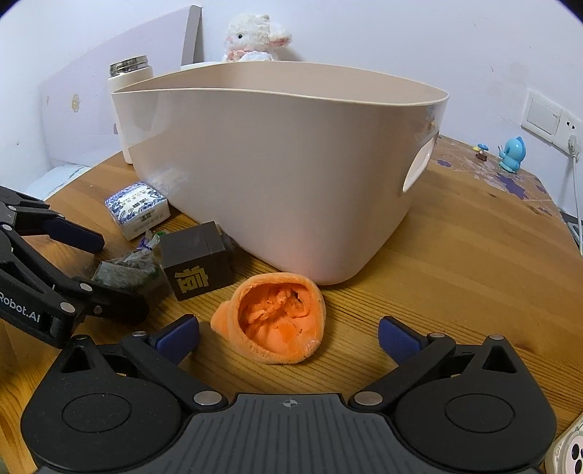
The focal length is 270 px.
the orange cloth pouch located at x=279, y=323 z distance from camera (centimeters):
13.7
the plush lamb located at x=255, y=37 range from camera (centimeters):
39.1
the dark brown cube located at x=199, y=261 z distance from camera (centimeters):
14.7
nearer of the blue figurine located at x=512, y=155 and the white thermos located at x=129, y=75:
white thermos
